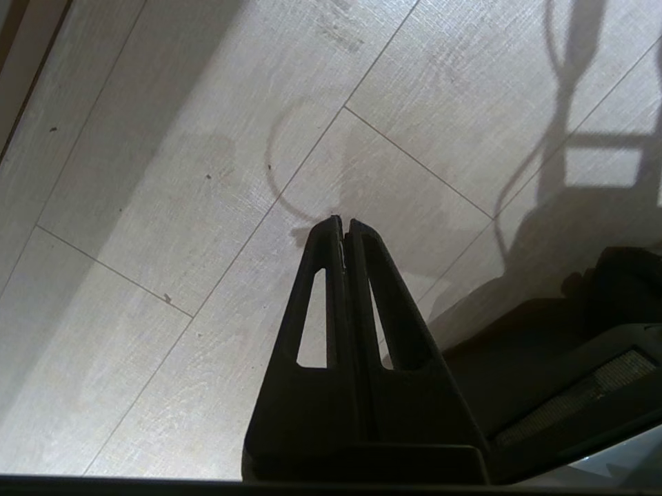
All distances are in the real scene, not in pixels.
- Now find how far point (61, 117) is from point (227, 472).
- Around 47.2 cm.
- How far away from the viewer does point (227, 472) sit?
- It's roughly 58.3 cm from the lens.
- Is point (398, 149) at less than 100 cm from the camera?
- yes
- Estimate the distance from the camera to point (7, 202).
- The camera is 43.4 cm from point (7, 202).
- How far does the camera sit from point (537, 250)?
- 48.0 cm, roughly.
